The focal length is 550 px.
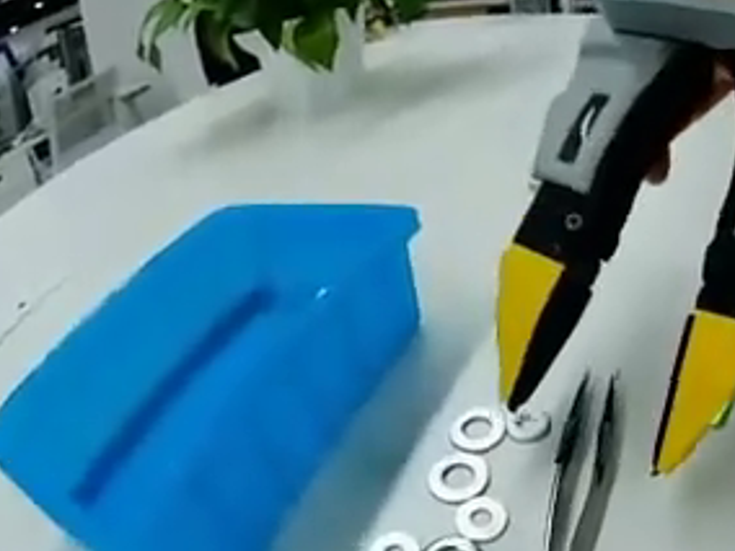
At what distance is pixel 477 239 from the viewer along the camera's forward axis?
29.8 centimetres

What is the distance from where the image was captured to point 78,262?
1.464 feet

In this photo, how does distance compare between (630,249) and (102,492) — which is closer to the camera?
(102,492)

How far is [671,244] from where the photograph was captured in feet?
0.835

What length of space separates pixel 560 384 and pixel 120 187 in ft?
2.026

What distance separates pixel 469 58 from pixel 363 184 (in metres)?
0.566

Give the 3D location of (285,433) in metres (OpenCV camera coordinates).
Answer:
(-0.027, 0.047, 0.165)

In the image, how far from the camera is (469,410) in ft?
0.613

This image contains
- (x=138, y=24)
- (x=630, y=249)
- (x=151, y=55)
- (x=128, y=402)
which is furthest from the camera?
(x=138, y=24)

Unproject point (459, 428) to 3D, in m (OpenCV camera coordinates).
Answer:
(0.031, 0.052, 0.180)

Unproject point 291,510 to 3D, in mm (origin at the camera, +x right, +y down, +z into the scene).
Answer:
(-29, 75, 169)

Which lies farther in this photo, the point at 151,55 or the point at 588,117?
the point at 151,55

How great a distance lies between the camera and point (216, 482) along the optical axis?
0.138 metres

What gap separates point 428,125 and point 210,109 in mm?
573

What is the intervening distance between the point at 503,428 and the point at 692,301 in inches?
4.38

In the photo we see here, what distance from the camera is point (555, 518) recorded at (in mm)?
140

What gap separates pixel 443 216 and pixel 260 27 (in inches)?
15.71

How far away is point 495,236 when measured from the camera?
297 millimetres

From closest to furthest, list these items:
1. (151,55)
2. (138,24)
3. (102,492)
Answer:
(102,492) < (151,55) < (138,24)

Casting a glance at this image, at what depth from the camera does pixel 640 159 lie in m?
0.152

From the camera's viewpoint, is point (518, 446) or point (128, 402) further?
point (128, 402)

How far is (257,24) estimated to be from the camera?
1.902 feet

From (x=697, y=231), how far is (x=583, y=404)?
155 mm
